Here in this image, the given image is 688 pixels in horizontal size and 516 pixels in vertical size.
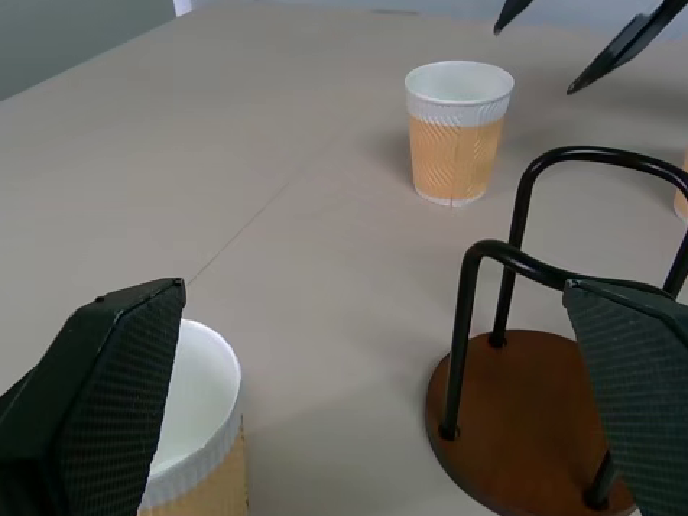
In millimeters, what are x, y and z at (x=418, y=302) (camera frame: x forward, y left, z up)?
(341, -43, -26)

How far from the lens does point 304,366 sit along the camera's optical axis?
31.1 cm

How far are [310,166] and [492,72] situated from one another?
158 mm

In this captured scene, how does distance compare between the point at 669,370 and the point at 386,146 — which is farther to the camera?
the point at 386,146

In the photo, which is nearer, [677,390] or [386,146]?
[677,390]

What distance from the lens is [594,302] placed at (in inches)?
3.76

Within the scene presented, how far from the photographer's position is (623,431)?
0.285 ft

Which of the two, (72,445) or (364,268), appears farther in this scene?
(364,268)

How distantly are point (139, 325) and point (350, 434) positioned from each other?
0.706ft

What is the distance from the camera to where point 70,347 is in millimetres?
68

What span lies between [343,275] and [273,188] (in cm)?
11.6

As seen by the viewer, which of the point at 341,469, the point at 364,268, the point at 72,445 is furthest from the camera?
the point at 364,268

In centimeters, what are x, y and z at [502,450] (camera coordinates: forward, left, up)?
(25.2, -6.9, -8.4)

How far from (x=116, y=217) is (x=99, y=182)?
6.1 cm

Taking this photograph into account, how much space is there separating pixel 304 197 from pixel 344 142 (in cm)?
8.7

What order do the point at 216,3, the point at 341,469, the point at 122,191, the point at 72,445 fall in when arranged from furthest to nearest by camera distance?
the point at 216,3
the point at 122,191
the point at 341,469
the point at 72,445

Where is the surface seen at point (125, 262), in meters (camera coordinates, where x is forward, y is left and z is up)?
(0.385, 0.152, -0.003)

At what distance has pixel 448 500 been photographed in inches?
9.89

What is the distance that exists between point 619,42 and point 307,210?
0.23 metres

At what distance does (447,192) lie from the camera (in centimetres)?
40.6

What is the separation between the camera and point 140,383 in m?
0.08

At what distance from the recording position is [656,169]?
0.21 m

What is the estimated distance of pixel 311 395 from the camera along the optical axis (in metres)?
0.30
